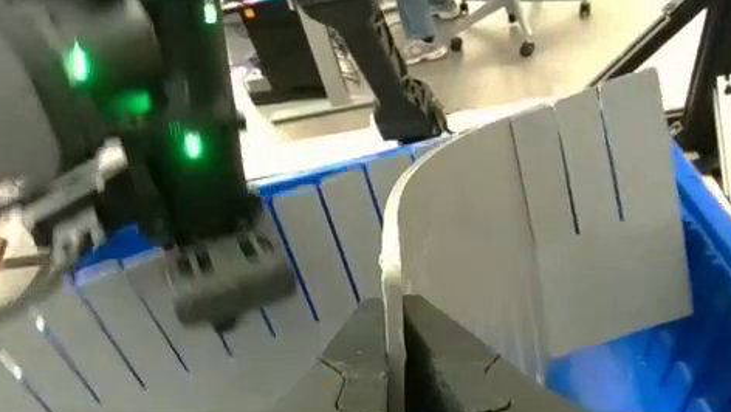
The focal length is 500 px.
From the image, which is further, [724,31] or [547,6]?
[547,6]

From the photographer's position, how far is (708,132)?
638 mm

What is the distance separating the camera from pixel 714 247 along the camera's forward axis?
35.7cm

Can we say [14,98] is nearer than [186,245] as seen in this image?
Yes

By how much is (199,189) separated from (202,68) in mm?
56

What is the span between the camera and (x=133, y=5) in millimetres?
183

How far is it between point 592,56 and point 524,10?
0.613 metres

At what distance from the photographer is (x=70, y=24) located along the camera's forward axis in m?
0.164

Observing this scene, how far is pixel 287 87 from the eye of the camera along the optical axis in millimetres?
2508

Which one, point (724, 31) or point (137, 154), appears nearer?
point (137, 154)

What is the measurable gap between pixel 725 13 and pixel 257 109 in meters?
2.360

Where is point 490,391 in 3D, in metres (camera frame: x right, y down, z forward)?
(0.016, 0.024, 0.063)

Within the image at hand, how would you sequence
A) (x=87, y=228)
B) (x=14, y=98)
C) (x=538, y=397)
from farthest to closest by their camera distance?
(x=87, y=228) > (x=14, y=98) > (x=538, y=397)

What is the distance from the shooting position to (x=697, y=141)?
25.60 inches

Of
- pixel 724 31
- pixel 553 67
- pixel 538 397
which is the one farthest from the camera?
pixel 553 67

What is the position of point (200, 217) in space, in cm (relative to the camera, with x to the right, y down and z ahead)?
(-8.0, 0.6, 24.2)

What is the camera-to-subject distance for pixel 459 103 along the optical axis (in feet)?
7.464

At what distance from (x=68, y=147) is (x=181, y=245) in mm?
82

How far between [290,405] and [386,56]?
0.474 meters

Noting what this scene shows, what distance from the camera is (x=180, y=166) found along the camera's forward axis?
0.751 ft

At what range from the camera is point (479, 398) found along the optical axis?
6.2cm

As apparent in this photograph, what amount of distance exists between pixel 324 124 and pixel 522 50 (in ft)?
3.283

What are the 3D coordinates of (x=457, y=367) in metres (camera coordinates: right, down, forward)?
(0.013, 0.023, 0.070)
